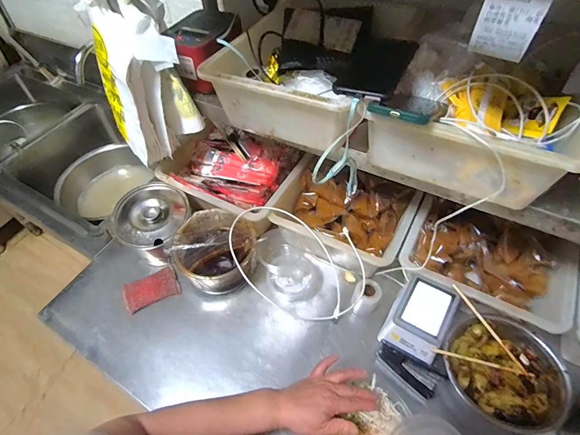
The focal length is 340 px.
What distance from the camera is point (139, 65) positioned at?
60.0 cm

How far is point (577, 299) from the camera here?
0.617 m

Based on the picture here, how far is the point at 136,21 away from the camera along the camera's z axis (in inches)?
22.80

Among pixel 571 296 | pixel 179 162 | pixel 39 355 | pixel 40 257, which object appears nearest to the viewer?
pixel 571 296

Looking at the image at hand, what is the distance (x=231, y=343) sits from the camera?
0.687 m

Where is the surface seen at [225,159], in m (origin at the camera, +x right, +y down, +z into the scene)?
(-0.163, -0.145, 0.832)

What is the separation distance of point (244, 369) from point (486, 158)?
0.537 m

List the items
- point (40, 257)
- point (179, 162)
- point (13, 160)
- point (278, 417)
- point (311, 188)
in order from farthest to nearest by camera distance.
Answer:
point (40, 257), point (13, 160), point (179, 162), point (311, 188), point (278, 417)

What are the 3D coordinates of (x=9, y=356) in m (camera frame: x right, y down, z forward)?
(-1.314, 0.650, 1.494)

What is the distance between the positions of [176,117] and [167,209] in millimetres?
210

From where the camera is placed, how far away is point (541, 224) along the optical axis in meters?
0.512

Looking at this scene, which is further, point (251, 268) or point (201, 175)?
point (201, 175)

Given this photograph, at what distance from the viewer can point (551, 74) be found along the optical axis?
623mm

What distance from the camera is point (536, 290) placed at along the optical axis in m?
0.668

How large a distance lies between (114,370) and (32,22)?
1.511 m

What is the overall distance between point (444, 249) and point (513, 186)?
26.1cm

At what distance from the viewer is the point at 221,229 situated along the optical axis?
0.752 m

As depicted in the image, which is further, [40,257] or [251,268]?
[40,257]

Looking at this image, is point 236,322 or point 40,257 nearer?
point 236,322

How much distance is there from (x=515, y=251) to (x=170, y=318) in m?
0.717

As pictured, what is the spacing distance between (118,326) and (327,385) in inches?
18.58

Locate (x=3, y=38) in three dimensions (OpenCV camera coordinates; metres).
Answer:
(-1.242, -0.774, 1.381)

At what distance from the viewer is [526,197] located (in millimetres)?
467
